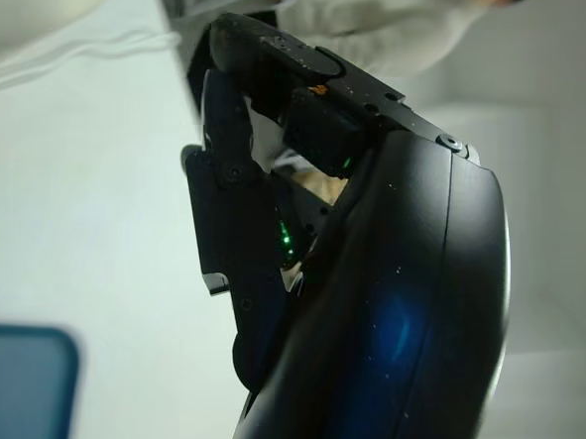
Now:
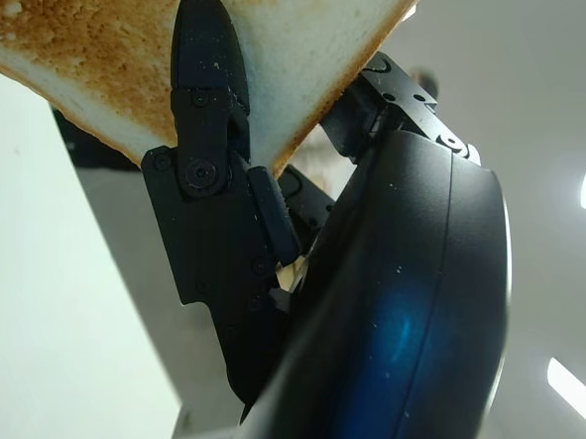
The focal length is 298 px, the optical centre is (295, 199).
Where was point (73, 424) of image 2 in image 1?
[212, 357]
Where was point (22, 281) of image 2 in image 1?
[178, 234]
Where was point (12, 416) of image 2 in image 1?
[174, 340]
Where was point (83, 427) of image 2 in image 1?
[218, 361]
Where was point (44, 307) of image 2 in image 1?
[192, 257]
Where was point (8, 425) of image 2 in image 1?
[172, 347]
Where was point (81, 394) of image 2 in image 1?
[217, 333]
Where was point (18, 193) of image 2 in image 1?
[173, 164]
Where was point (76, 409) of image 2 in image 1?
[214, 345]
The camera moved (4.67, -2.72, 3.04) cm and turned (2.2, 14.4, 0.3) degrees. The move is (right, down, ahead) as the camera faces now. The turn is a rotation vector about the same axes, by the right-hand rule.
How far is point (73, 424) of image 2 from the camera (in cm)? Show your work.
Same point in image 1: (212, 357)
Lens distortion: too large to triangulate
Depth by eye ≈ 35.1 cm
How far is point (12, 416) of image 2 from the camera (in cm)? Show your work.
Same point in image 1: (174, 340)
Lens distortion: too large to triangulate
Depth by eye ≈ 27.2 cm
